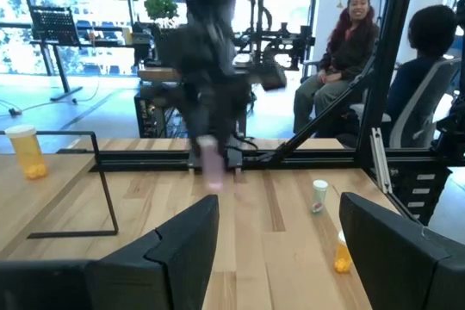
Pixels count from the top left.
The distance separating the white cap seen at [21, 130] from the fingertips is 13.3 in.
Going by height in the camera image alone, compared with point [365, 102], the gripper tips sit lower.
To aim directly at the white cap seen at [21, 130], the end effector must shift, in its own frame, down.
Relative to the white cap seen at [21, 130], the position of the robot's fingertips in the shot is lower.
